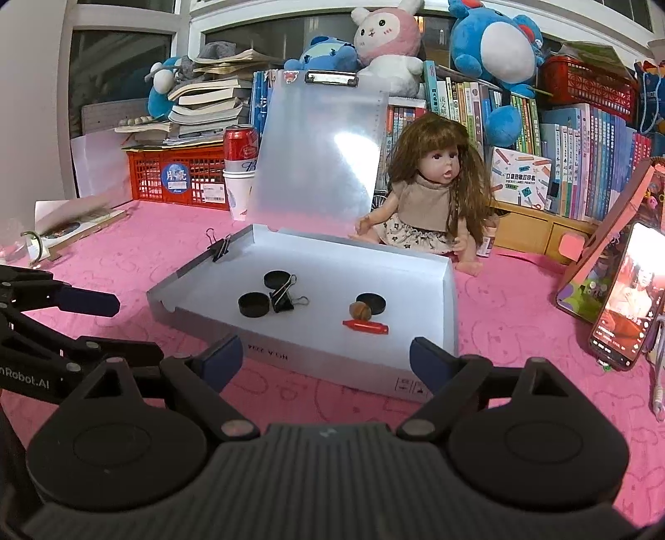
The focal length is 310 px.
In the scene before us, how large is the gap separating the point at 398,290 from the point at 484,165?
26.0 cm

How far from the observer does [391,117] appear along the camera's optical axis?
20.00 inches

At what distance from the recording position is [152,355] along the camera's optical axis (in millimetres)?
159

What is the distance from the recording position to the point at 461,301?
14.24 inches

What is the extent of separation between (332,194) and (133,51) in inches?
29.46

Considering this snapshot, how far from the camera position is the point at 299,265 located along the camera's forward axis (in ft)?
1.360

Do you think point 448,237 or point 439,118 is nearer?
point 439,118

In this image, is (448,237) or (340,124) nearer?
(448,237)

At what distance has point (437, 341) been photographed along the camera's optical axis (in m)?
0.290

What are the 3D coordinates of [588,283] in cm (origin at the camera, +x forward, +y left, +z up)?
(30.6, -34.7, -2.6)

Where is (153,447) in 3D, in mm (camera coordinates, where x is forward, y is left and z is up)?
(45, 33, -35)

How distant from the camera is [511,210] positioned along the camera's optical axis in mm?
476

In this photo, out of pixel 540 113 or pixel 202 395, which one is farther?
pixel 540 113

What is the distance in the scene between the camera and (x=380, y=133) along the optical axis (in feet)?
1.650

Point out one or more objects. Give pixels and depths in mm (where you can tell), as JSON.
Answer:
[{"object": "brown nut", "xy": [358, 310], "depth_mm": 310}, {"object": "leaning translucent clipboard", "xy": [320, 162], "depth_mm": 527}, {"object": "doll", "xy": [432, 200], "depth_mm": 456}, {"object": "shallow white cardboard box", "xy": [316, 357], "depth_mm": 233}, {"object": "black binder clip", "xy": [283, 300], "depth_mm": 325}, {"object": "phone", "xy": [624, 303]}]

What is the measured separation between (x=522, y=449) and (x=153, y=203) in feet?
2.698

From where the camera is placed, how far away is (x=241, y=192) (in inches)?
21.80

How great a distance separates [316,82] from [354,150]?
0.513 ft
